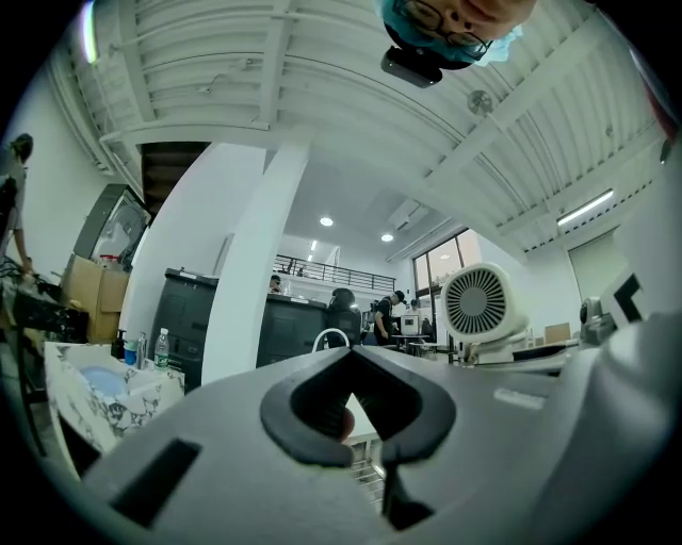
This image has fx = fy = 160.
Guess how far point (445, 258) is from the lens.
596.8 cm

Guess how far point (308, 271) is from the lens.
693.6 cm

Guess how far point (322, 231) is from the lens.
752.2 cm

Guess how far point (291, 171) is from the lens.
100.3 cm

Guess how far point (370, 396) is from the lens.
8.3 cm

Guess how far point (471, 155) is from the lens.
115.6 cm

